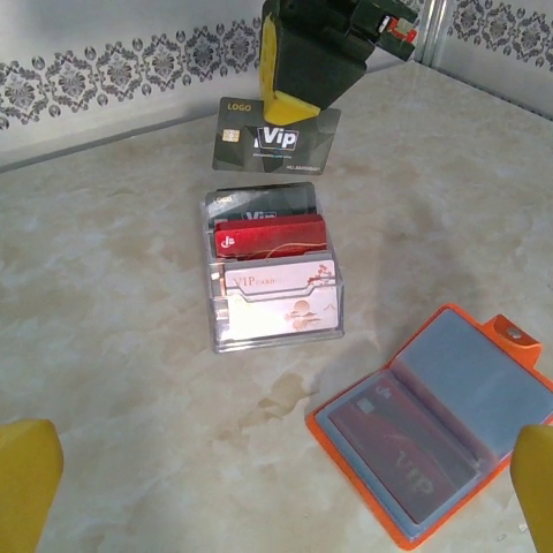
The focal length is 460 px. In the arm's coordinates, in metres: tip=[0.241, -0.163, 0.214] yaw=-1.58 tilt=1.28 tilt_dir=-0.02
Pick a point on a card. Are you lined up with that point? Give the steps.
Card: at (273, 144)
Where the gripper would land if it went straight down: below the image
Gap right in the image ≈ -0.007 m
Gap up in the image ≈ 0.255 m
Image right, in the arm's axes = (cos(yaw), sin(yaw)) = (cos(-1.58), sin(-1.58)) = (-0.009, -1.000)
Image up, in the arm's axes = (-sin(yaw), cos(yaw)) = (1.000, -0.009)
Move = gap right × image right + gap up × image up = -0.007 × (-0.009, -1.000) + 0.255 × (1.000, -0.009) = (0.255, 0.005) m
Target = tip + move = (0.241, -0.163) + (0.255, 0.005) = (0.496, -0.158) m
Distance to move = √(0.255² + 0.005²) = 0.255 m
Lined up (within 0.02 m)? 0.255 ≥ 0.02, so no
